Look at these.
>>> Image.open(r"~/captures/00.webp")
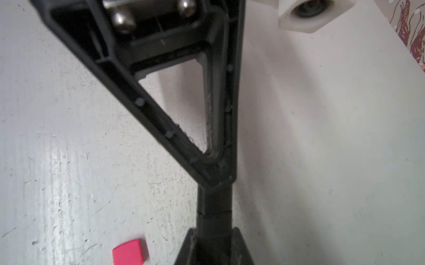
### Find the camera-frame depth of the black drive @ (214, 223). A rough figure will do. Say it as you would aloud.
Eighty-three millimetres.

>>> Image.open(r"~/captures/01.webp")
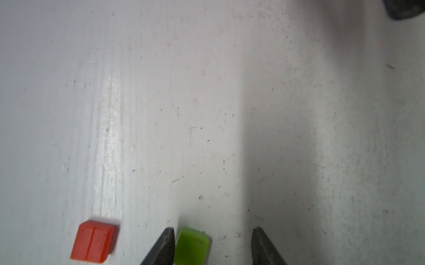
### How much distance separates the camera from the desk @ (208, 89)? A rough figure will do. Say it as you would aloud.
One hundred nineteen millimetres.

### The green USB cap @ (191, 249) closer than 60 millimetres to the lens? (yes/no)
No.

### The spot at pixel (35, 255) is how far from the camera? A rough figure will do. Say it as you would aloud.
Ninety-four millimetres.

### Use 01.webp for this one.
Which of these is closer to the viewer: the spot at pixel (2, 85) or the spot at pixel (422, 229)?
The spot at pixel (2, 85).

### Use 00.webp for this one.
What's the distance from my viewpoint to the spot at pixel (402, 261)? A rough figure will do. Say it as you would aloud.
One hundred eighty-three millimetres.

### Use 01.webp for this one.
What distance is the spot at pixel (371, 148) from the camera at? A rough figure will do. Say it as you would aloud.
One hundred thirty-three millimetres.

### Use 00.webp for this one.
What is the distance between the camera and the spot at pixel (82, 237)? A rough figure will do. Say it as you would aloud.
One hundred twenty-nine millimetres.

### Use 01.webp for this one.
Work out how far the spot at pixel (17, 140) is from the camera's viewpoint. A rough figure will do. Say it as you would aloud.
Ninety-nine millimetres.

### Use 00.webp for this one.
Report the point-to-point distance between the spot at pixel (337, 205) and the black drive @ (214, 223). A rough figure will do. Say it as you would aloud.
One hundred seventy-three millimetres.

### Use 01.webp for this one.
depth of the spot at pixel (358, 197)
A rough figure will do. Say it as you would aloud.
One hundred twenty-seven millimetres.

